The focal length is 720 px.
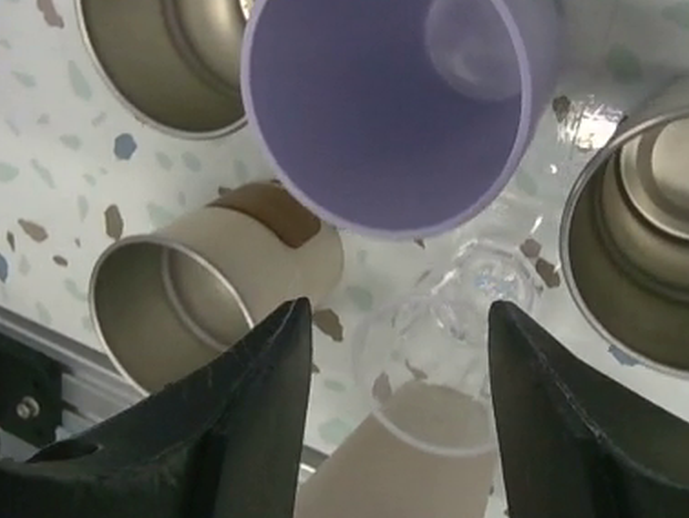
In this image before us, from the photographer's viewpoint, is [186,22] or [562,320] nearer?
[186,22]

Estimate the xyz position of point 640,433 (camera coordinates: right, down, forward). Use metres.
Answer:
(0.033, 0.019, 0.077)

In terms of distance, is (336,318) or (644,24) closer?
(644,24)

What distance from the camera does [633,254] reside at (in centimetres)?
23.9

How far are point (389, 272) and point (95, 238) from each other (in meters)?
0.171

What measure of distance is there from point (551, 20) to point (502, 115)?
40mm

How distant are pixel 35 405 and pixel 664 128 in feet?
1.309

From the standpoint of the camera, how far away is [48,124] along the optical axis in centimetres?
37.8

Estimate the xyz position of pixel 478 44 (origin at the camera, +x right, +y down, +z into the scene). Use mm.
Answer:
(50, -80, 263)

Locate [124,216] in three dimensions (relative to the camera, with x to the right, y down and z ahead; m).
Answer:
(-0.113, -0.022, 0.380)

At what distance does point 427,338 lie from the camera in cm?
32.8

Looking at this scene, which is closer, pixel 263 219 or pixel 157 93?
pixel 157 93

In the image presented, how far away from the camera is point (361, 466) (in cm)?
27.5

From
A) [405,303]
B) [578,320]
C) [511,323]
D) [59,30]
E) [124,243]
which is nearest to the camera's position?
[511,323]

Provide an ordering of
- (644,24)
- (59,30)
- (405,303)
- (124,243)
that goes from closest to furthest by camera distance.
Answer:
(644,24) < (124,243) < (405,303) < (59,30)

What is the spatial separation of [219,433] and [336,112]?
144mm

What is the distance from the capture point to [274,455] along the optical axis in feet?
0.355

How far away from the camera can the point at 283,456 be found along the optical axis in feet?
0.378

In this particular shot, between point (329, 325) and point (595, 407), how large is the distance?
26.7 centimetres

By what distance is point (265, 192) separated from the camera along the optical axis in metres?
0.313

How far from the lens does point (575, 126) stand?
0.260m

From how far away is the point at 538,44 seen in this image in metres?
0.178

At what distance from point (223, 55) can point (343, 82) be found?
3.39 inches
